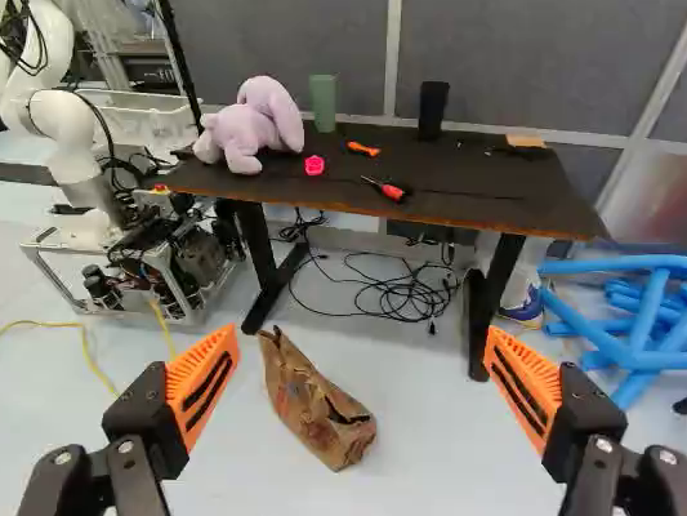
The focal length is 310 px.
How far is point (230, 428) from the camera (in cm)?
94.5
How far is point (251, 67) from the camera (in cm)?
117.7
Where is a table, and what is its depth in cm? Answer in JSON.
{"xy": [480, 194], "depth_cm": 75.4}
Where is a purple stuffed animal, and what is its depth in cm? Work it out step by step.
Location: (249, 129)
Edges: (224, 158), (293, 99)
Apparent span = sqrt((293 - 224)**2 + (158 - 99)**2) = 91 px
Physical span ~ 24.3 cm
Depth = focal length * physical span / apparent span = 310 * 24.3 / 91 = 82.8 cm
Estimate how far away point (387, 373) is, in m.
1.086
